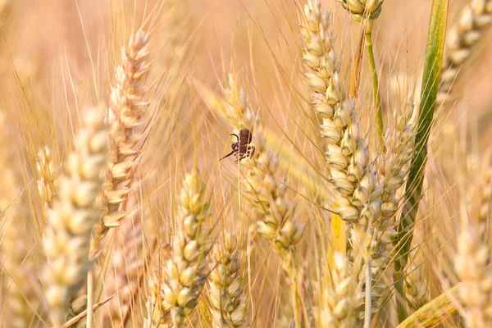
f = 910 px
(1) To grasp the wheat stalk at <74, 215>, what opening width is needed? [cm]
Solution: Just about 1.5cm.
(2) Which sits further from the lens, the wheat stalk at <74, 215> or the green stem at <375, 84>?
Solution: My answer is the green stem.
